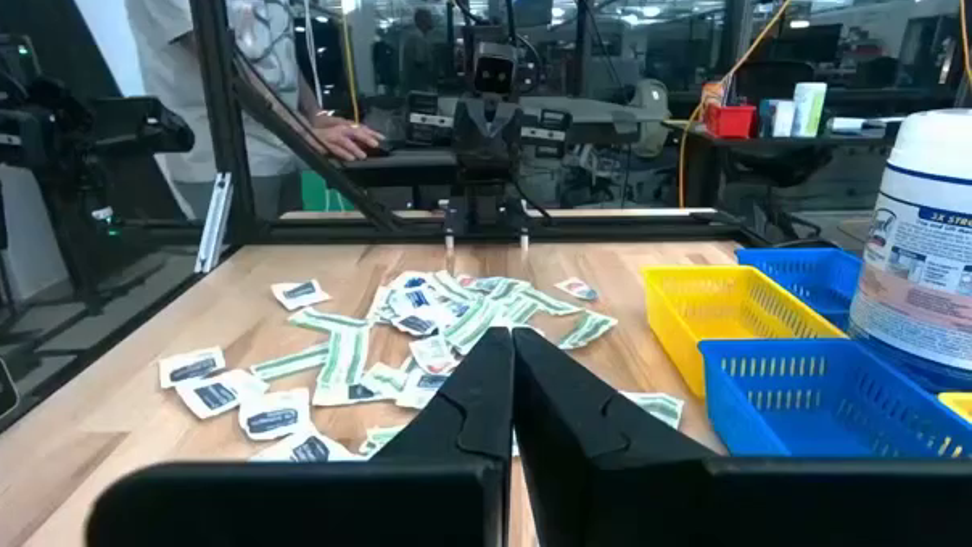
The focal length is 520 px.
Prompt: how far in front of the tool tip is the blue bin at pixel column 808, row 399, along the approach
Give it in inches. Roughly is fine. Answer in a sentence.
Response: Only counting the approach direction, the blue bin at pixel column 808, row 399 is forward of the fingertip plane by 9 inches.

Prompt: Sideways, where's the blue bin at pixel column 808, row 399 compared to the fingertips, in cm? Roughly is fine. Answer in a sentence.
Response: The TCP must translate sideways to align with the blue bin at pixel column 808, row 399, by 24 centimeters right.

